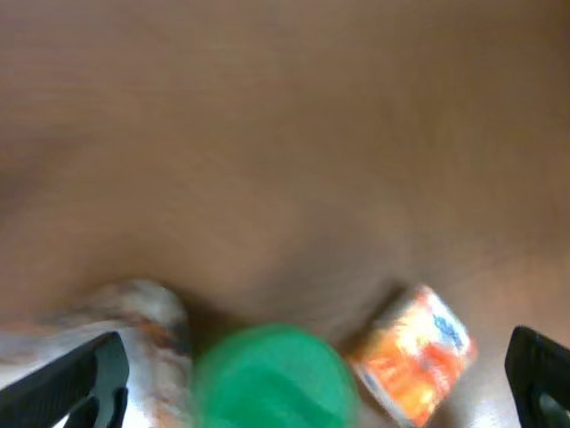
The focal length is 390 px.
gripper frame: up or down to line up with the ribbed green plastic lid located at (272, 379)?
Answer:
down
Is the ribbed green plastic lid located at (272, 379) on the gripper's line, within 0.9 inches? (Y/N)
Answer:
N
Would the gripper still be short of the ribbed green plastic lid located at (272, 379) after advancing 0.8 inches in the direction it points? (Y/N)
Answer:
Y
